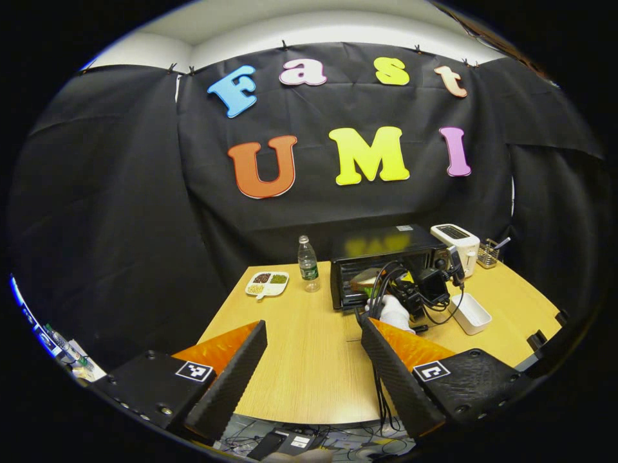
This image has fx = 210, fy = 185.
Q: Now find how far the oven at (371, 245) is from the point at (247, 346). Round it.
A: ~49 cm
Q: I'm trying to tell which is farther from the camera, the oven at (371, 245) or the point at (247, 346).
A: the oven at (371, 245)
Q: Answer this for the image: the point at (372, 222) closer to the camera than the point at (471, 290)?
A: no
Q: What's the camera's distance to the point at (313, 217)? Round it.
A: ~86 cm
Q: If you measured straight from the point at (173, 118) to the point at (235, 356) with a ruler, what would you get? Round it.
A: ~108 cm
Q: From the camera's point of view, is the point at (235, 356) or the point at (474, 130) farther away?
A: the point at (474, 130)
